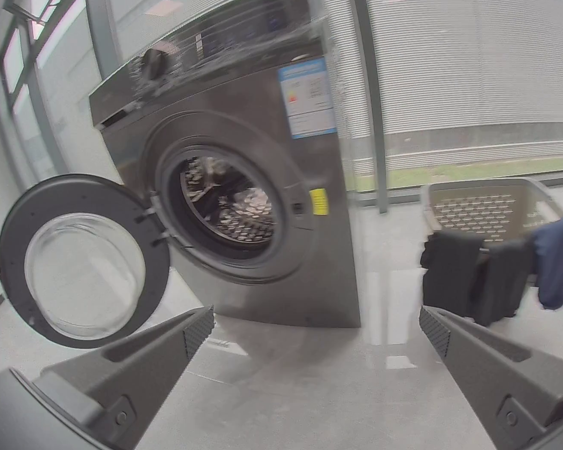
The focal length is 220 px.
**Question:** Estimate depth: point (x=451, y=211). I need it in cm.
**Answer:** 57.0 cm.

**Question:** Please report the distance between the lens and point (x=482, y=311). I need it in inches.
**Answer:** Estimated at 15.1 in.

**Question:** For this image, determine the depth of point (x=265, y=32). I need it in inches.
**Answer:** About 9.3 in.

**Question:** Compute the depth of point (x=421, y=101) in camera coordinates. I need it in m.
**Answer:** Looks like 0.817 m.

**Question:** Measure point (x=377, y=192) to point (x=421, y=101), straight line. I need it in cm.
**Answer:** Just about 49.4 cm.

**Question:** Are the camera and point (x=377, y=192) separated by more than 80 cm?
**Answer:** yes

